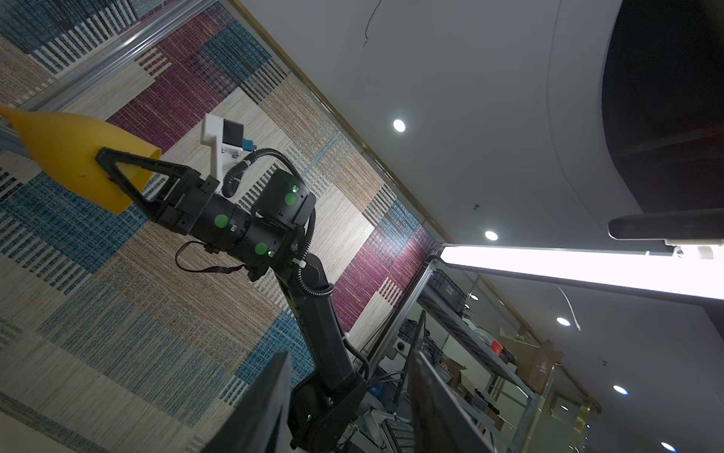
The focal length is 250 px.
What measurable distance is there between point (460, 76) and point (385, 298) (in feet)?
4.744

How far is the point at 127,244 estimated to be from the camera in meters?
0.605

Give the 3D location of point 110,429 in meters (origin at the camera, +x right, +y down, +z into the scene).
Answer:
(-0.544, 0.447, 0.575)

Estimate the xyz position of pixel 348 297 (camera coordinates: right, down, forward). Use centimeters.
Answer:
(-0.4, 22.8, 80.0)

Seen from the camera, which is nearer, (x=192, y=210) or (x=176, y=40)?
(x=192, y=210)

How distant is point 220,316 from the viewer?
2.189 ft

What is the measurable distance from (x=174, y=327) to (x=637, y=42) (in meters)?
1.948

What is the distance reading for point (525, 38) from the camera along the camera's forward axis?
1248 mm

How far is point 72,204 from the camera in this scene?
57.2 cm

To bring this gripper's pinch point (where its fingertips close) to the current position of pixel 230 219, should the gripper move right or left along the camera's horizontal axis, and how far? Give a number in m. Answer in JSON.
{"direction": "left", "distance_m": 0.146}

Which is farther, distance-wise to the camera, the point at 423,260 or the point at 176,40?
the point at 423,260

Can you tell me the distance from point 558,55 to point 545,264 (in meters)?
1.206

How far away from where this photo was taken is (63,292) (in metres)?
0.559

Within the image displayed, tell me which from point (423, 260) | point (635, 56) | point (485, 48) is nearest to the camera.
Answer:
point (423, 260)

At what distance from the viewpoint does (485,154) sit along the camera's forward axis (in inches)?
75.10

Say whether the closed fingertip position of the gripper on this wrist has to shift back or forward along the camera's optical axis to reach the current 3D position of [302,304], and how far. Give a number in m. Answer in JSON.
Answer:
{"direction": "forward", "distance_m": 0.268}

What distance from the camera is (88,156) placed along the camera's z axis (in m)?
0.285

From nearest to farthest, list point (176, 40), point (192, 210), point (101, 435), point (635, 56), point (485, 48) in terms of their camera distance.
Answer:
point (192, 210) < point (101, 435) < point (176, 40) < point (635, 56) < point (485, 48)

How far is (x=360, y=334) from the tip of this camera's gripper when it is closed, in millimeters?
777

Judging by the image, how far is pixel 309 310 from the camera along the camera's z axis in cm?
36.7

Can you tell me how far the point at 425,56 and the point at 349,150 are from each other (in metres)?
1.255

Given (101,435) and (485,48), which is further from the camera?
(485,48)

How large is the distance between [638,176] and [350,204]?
177.1 cm

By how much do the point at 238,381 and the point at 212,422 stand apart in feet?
0.342

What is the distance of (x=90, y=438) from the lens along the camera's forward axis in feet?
1.843

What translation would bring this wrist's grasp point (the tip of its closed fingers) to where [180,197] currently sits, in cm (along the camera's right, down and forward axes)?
(-19.0, -7.4, 18.9)

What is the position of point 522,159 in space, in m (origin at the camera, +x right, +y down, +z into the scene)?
(1.183, -0.387, 1.736)
